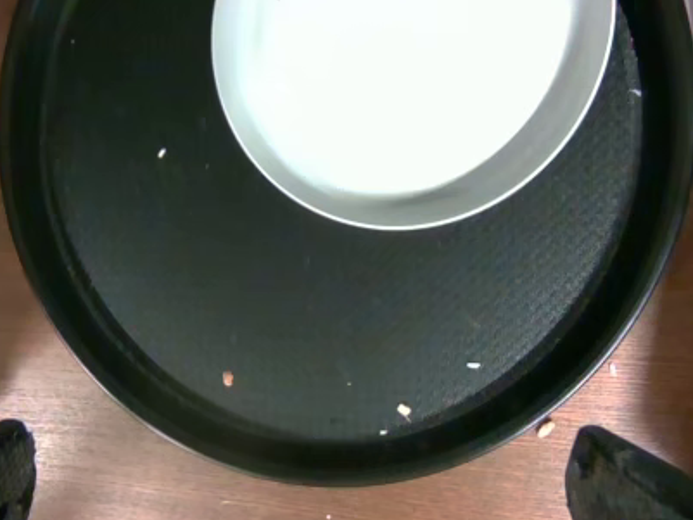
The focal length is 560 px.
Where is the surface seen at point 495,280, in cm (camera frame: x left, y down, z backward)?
(-7.4, 1.0, -29.1)

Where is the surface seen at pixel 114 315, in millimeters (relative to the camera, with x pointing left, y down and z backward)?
(145, 35, -341)

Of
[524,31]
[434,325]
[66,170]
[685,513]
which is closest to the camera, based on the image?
[685,513]

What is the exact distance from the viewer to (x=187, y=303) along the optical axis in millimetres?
329

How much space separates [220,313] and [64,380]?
126 millimetres

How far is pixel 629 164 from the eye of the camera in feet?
0.893

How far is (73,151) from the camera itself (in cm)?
33.1

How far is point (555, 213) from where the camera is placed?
281 millimetres

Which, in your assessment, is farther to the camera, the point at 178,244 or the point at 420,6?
the point at 178,244

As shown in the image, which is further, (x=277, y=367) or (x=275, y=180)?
(x=277, y=367)

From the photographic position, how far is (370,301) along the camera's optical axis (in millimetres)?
306

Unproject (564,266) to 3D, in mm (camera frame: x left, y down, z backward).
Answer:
(-106, 3, -284)

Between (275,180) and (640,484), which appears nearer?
(640,484)

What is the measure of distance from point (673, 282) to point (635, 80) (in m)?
0.096

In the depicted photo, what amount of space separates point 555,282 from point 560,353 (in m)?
0.035

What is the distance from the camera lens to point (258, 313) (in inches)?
12.61

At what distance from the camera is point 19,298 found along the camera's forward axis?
1.166ft

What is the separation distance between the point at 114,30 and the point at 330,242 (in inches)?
7.05

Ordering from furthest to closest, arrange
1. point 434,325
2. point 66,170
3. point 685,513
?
1. point 66,170
2. point 434,325
3. point 685,513

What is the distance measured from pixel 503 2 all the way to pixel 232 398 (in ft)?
0.841

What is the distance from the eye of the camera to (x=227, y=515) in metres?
0.345

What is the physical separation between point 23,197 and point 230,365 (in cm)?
16.6

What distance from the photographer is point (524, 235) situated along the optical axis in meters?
0.286
